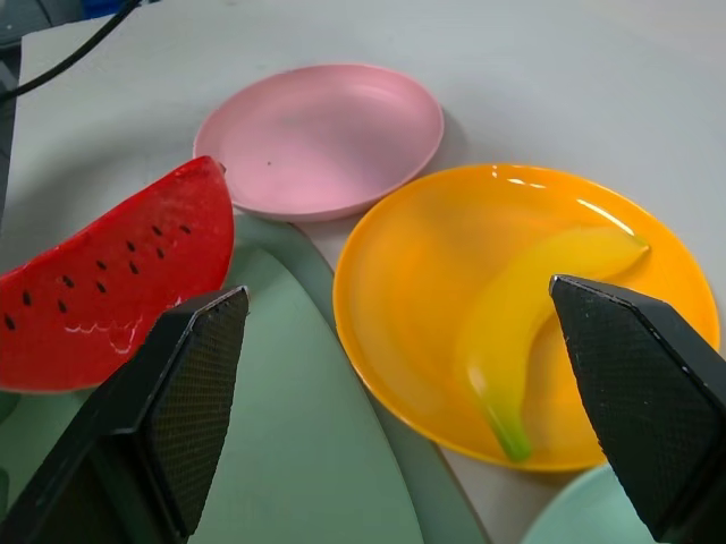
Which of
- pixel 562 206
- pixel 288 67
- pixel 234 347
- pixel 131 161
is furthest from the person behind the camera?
pixel 288 67

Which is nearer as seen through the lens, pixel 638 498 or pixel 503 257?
pixel 638 498

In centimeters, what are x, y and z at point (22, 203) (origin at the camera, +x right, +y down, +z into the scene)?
(-28.1, -5.7, 37.2)

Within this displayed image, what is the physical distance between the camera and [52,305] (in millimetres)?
210

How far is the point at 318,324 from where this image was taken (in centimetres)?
25.8

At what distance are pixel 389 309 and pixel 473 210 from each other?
96 mm

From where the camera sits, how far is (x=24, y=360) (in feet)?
0.684

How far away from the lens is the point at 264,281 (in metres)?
0.282

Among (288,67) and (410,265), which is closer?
(410,265)

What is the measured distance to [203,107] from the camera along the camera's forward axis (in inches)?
17.02

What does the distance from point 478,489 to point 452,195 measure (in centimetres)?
18.4

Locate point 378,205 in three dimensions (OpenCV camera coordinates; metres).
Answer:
(0.014, -0.043, 0.292)

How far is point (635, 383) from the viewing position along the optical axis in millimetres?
72

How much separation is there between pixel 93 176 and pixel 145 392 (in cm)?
39.0

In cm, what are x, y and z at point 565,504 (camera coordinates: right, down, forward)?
(8.4, 9.4, 17.9)

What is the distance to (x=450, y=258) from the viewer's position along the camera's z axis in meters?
0.280

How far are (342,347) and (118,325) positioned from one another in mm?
117

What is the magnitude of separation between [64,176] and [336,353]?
31.1 cm

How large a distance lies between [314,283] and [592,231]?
0.173 meters

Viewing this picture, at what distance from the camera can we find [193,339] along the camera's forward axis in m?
0.071

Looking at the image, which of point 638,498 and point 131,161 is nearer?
point 638,498

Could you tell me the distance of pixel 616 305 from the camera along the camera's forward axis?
0.254 feet

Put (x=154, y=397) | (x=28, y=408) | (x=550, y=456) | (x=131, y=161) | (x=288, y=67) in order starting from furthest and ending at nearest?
(x=288, y=67) > (x=131, y=161) > (x=28, y=408) > (x=550, y=456) > (x=154, y=397)
